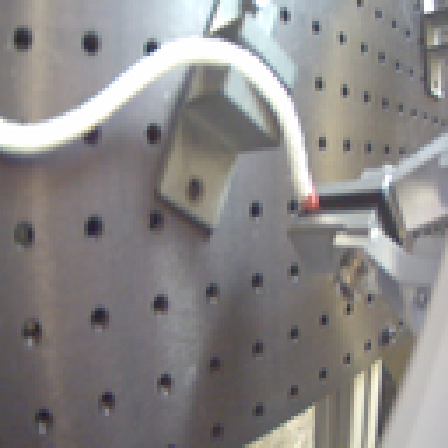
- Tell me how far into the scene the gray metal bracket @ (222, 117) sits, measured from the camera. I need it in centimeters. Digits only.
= 13.7
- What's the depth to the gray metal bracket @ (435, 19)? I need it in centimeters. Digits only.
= 28.4
